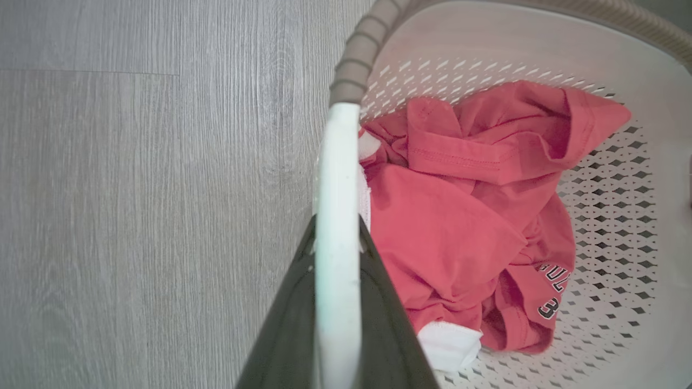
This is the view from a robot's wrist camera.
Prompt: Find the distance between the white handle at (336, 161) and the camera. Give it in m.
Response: 0.076 meters.

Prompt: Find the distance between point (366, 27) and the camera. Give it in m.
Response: 0.087 meters.

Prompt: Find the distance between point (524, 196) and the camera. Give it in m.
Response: 0.203 meters.

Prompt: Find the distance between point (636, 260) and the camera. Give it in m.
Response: 0.209 meters.

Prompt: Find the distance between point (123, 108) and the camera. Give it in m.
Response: 0.262 meters.

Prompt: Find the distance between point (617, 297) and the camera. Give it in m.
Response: 0.211 meters.

